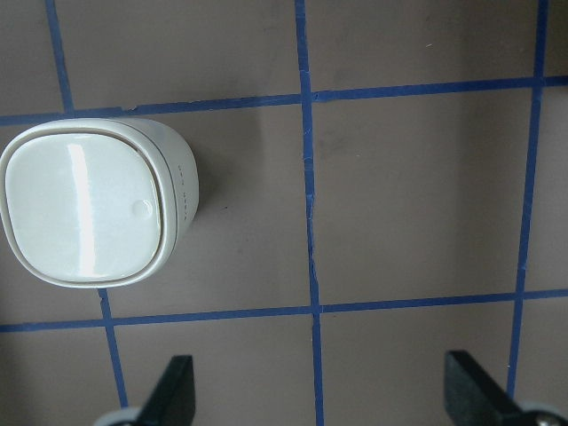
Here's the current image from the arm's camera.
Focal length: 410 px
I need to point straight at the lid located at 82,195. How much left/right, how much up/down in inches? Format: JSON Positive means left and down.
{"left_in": 6.3, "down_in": -2.1}
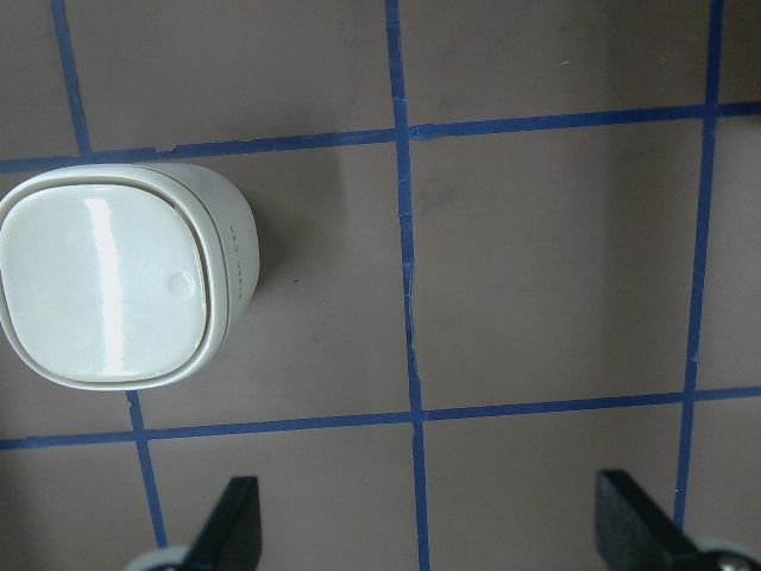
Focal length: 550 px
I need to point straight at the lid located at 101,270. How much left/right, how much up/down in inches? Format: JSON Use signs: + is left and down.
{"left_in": 6.5, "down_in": -2.0}
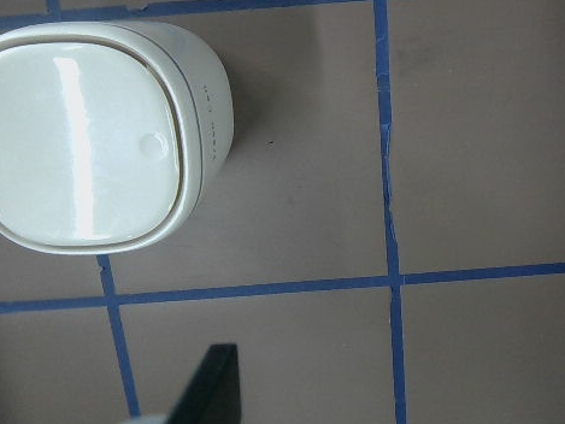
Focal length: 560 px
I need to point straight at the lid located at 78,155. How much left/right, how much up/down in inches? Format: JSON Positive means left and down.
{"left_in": 6.5, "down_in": -1.5}
